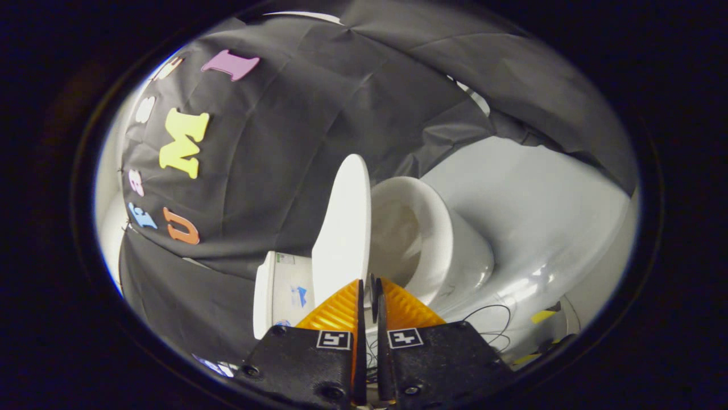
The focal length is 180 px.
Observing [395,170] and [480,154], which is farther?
[395,170]

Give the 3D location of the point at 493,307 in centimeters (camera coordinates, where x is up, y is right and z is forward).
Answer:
(-38.3, 41.9, 41.4)

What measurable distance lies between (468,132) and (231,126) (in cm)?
118.5

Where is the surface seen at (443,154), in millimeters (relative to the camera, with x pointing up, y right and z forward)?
(355, 425, 948)

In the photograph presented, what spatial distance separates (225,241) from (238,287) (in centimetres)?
45.6

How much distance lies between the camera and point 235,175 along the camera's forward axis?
0.773m

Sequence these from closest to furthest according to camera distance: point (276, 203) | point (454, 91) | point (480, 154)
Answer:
point (454, 91)
point (480, 154)
point (276, 203)

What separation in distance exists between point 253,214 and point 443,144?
1.227m

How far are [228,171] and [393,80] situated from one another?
0.967m

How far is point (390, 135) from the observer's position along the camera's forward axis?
36.15 inches

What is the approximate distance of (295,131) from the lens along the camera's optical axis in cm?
75.9

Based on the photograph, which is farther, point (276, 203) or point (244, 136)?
point (276, 203)

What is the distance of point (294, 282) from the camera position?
51.5 centimetres

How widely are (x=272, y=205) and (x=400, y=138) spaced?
864mm

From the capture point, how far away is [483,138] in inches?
29.92

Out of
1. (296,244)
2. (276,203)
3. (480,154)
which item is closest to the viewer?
(480,154)

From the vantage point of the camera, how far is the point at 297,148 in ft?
2.700

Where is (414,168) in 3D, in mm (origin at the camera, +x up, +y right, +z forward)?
(284, 281, 1095)

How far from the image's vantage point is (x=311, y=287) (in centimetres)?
53.2

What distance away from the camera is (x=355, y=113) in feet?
2.571

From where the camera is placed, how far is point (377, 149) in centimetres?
96.1

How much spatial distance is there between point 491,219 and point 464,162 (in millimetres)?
401
